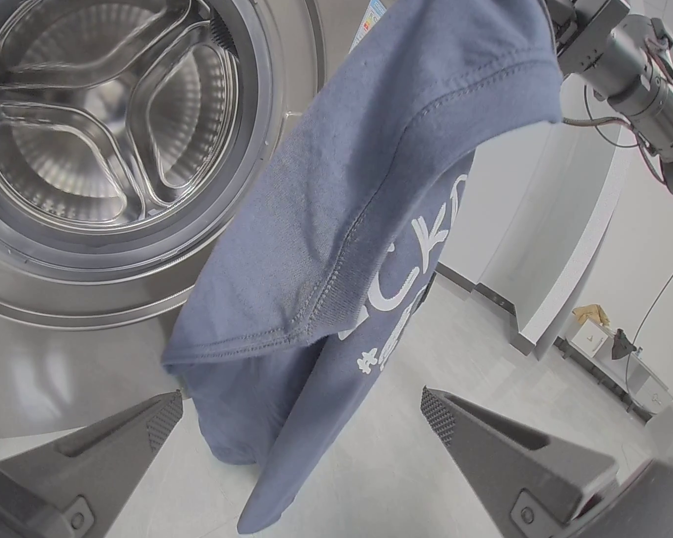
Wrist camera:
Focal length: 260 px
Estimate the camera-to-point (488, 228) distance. Maybe 211.8 centimetres.
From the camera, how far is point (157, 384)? Looks like 31.5 centimetres.
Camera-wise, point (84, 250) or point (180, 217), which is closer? Closer: point (84, 250)
